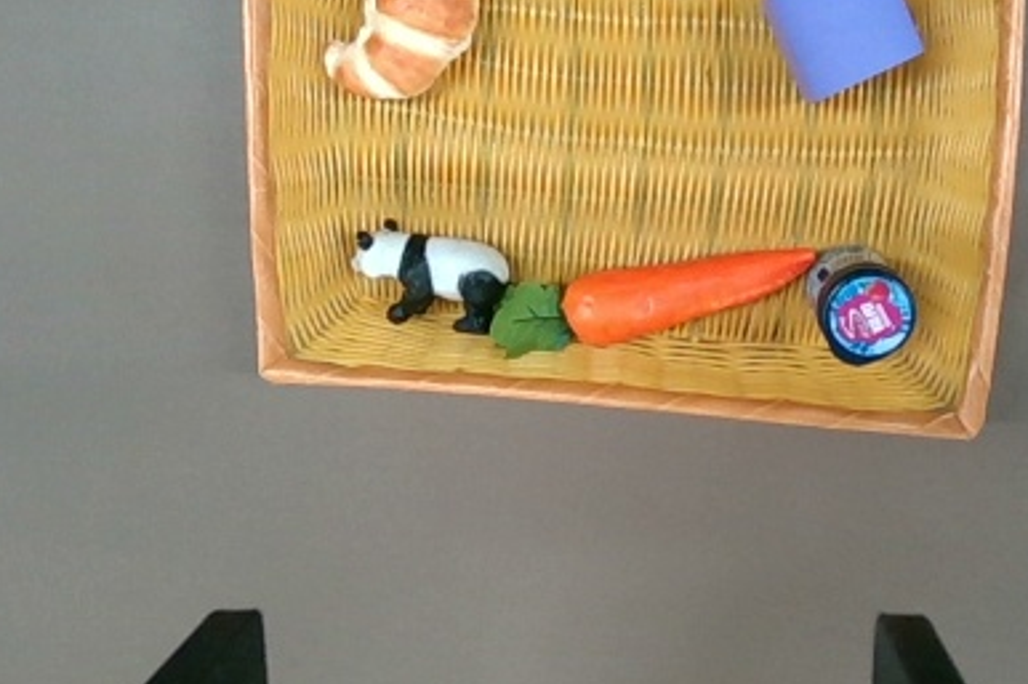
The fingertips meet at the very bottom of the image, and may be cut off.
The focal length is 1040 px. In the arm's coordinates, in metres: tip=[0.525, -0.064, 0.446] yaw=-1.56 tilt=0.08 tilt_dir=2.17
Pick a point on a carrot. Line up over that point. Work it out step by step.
Carrot: at (611, 307)
Going straight down, the gripper lands at: (663, 299)
Offset right in the image ~ -0.029 m
Offset up in the image ~ -0.004 m
Image right, in the arm's axes = (cos(yaw), sin(yaw)) = (cos(-1.56), sin(-1.56)) = (0.011, -1.000)
Image up, in the arm's axes = (-sin(yaw), cos(yaw)) = (1.000, 0.011)
Move = offset right * image right + offset up * image up = -0.029 * (0.011, -1.000) + (-0.004) * (1.000, 0.011) = (-0.004, 0.029) m
Goal = tip + move = (0.525, -0.064) + (-0.004, 0.029) = (0.521, -0.035) m
Length of the move = sqrt((-0.004)**2 + 0.029**2) = 0.029 m
Already lined up (within 0.02 m)? 0.029 >= 0.02, so no
